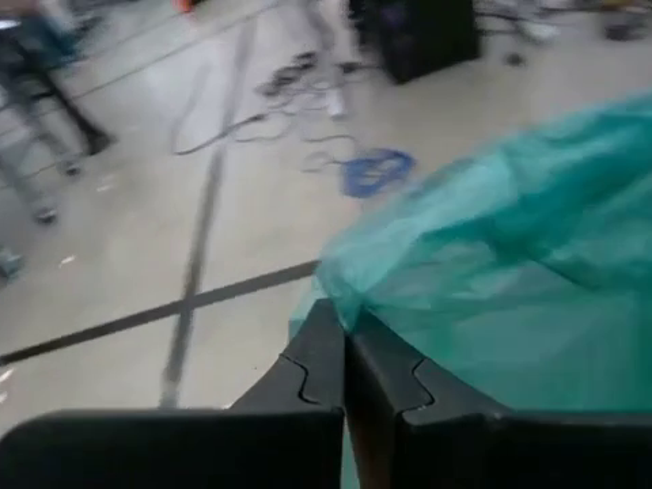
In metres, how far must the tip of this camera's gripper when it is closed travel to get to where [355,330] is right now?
0.023

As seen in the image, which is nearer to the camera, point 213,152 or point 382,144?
point 382,144

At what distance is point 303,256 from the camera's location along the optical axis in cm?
168.3

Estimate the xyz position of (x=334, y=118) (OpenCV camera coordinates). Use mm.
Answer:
(43, -648, 2283)

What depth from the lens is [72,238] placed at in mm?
2534

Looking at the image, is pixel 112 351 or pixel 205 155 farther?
pixel 205 155

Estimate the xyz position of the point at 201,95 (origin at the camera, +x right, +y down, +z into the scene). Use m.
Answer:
(-0.932, -1.112, 3.248)

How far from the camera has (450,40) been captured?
2.131 meters

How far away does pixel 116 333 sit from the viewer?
180.1cm

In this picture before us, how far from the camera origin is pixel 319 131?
7.393 feet

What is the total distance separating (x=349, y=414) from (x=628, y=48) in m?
2.216

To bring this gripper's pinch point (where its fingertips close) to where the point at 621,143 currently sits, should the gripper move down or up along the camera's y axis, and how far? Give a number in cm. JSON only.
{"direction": "up", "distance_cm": 4.7}

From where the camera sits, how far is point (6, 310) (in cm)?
226.7

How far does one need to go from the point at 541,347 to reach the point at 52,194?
3.632 metres

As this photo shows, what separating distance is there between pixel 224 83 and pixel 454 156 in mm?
2140

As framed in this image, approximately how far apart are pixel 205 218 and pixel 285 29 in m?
2.109

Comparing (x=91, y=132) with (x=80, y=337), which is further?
(x=91, y=132)

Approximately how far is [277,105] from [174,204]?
0.875 m

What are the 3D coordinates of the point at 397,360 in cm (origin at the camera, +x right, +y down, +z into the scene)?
(1.2, 1.9, 7.4)

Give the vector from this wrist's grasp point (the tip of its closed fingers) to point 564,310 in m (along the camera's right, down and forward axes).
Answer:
(0.062, -0.002, 0.015)

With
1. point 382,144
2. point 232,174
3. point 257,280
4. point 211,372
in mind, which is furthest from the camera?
point 232,174

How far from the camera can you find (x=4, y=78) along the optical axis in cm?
270.7

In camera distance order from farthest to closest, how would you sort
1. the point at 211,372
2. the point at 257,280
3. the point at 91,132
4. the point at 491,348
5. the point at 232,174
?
the point at 91,132, the point at 232,174, the point at 257,280, the point at 211,372, the point at 491,348

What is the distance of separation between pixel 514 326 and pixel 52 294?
8.432 feet

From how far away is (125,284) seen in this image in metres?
2.016

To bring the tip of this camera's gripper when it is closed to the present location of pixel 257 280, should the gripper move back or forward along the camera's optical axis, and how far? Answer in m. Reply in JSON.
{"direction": "forward", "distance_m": 1.580}

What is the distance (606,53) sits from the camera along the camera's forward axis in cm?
180.5
